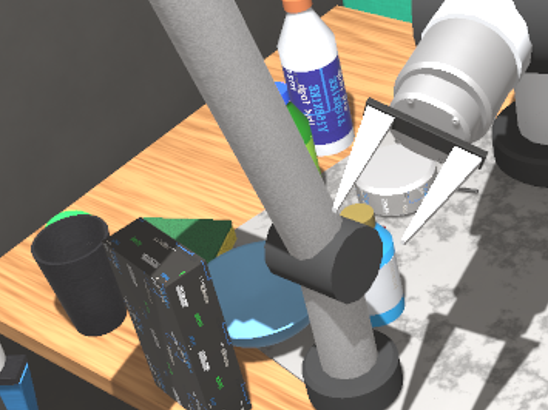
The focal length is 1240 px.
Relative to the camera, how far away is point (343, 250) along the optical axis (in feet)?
3.077

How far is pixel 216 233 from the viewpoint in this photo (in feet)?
4.074

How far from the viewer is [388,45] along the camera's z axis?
1.523m

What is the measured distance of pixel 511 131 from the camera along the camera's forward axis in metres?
1.260

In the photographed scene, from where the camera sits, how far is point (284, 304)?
1.168 m

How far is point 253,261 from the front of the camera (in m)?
1.194

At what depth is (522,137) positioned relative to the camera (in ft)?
4.092

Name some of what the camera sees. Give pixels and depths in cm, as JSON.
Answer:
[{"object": "cup", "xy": [82, 276], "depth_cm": 114.5}]

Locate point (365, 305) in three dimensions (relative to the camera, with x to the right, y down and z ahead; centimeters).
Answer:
(7.4, 8.2, 100.5)

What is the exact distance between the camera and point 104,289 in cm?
116.7
